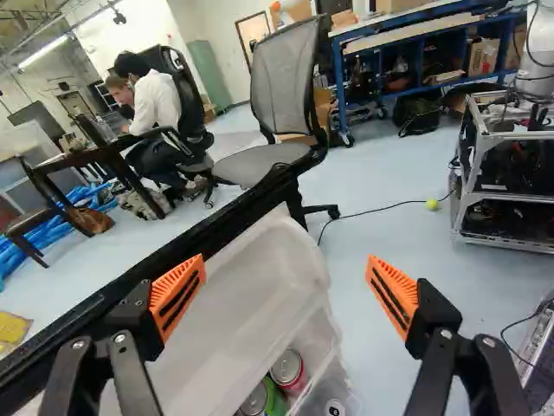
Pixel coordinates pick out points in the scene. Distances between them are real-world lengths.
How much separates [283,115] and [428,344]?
1.183 m

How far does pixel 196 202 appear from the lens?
2.165 m

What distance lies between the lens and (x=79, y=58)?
5174 mm

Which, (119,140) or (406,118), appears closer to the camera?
(119,140)

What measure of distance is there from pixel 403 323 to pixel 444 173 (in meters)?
1.778

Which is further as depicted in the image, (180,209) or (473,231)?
(180,209)

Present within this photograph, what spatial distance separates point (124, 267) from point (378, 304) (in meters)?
1.804

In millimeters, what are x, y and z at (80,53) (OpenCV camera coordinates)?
(-5343, -4216, 5132)

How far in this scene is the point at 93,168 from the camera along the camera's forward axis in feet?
11.462

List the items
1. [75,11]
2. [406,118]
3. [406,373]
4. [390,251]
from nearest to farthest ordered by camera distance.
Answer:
[406,373]
[390,251]
[406,118]
[75,11]

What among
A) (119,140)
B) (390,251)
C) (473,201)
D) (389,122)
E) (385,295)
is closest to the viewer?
(385,295)

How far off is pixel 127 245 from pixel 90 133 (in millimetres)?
959

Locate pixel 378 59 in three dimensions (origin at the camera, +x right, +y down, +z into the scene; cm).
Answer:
(88.7, -148.3, 194.5)

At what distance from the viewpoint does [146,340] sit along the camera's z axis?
110 mm

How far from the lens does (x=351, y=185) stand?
5.531 ft

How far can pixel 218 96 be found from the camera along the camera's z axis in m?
6.027

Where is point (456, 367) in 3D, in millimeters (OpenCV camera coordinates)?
(91, 81, 106)

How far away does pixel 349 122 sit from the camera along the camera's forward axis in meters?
2.773

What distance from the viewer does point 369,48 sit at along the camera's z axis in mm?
1754

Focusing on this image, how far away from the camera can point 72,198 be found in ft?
8.229

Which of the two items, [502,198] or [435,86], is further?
[435,86]

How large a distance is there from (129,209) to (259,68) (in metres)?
1.803

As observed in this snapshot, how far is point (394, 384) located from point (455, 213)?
0.844 m
